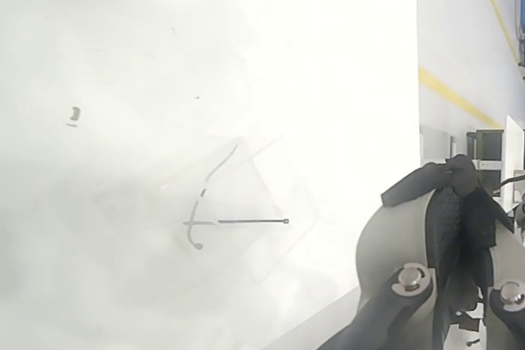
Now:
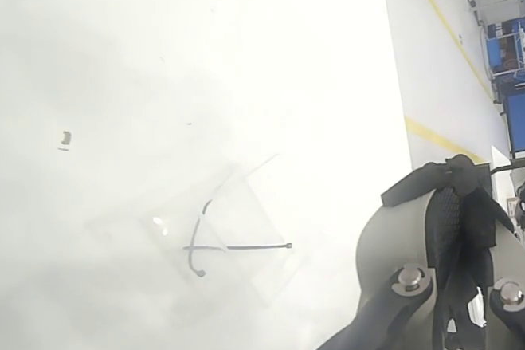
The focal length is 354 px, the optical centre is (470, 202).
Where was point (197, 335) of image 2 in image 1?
[193, 302]
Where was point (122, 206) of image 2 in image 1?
[126, 182]
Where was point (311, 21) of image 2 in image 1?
out of view
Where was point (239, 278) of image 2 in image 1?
[236, 250]
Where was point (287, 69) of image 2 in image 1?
[301, 38]
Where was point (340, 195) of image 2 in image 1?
[343, 169]
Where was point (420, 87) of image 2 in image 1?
[444, 40]
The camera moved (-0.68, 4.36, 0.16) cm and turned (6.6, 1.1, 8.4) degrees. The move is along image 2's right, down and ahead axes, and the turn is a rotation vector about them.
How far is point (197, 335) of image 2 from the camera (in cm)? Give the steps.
Same point in image 1: (193, 302)
Lens distortion: small
Corrected for the turn = (193, 302) rotated by (-6.6, -1.1, -8.4) degrees = (190, 393)
Shift in y = 393 - 335 = 58 px
Pixels from centre = 393 - 202 = 191 px
Depth = (focal length * move down - pixels from centre * move ahead) / shift = (354 * 4.36 - 191 * 0.16) / 58 = (1543.44 - 30.56) / 58 = 1512.88 / 58 = 26.1 cm
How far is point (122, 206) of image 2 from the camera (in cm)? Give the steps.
Same point in image 1: (126, 182)
Lens distortion: small
Corrected for the turn = (126, 182) rotated by (-6.6, -1.1, -8.4) degrees = (113, 275)
Shift in y = 275 - 206 = 69 px
Pixels from centre = 275 - 202 = 73 px
Depth = (focal length * move down - pixels from centre * move ahead) / shift = (354 * 4.36 - 73 * 0.16) / 69 = (1543.44 - 11.68) / 69 = 1531.76 / 69 = 22.2 cm
